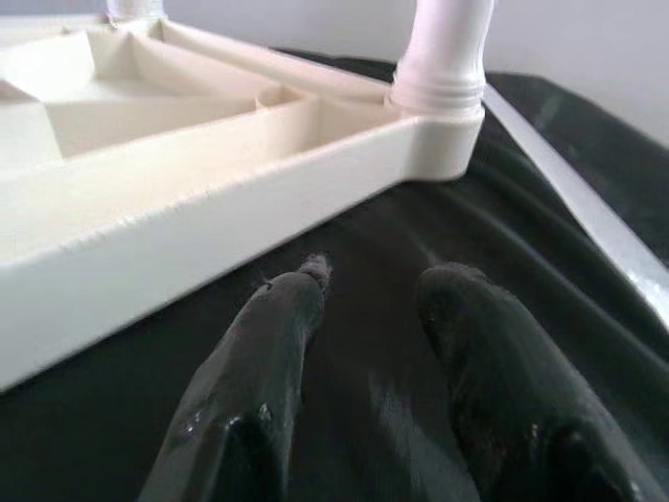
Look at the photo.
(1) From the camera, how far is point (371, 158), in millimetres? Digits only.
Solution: 192
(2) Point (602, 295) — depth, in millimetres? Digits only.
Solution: 158
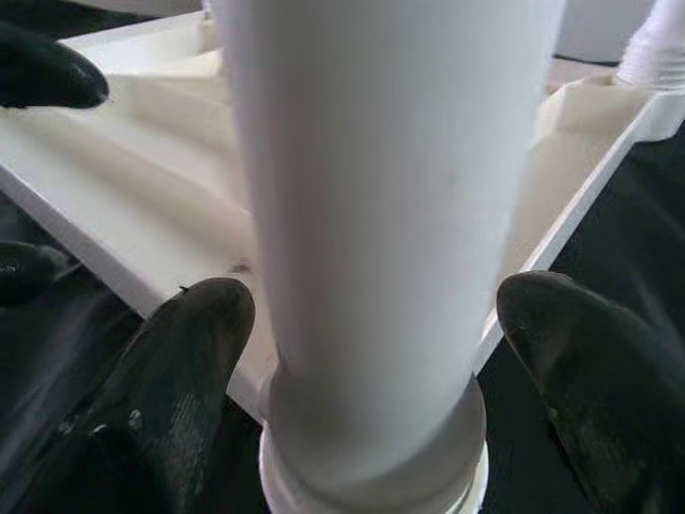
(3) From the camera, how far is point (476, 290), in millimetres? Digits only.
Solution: 71
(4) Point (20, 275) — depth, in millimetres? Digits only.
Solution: 117
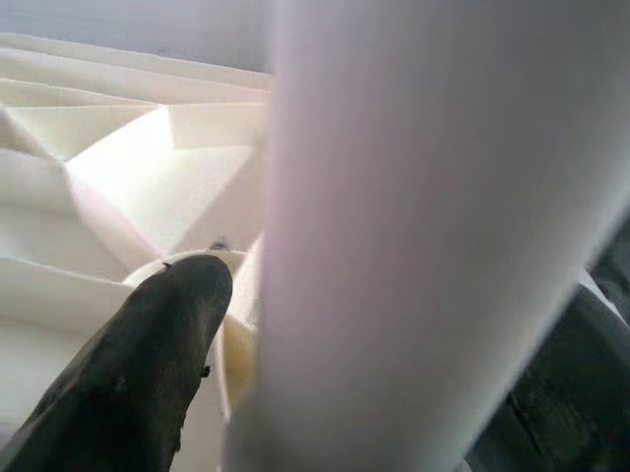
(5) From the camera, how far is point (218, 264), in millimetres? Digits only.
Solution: 90
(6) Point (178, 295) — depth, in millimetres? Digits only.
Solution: 72
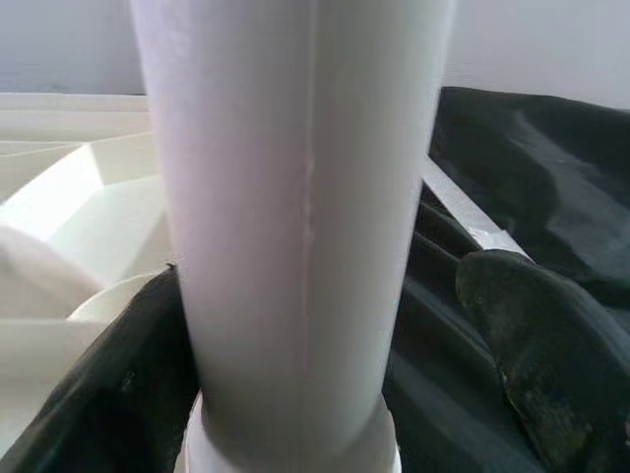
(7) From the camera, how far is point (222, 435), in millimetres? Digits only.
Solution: 71
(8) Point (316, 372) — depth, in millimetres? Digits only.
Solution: 60
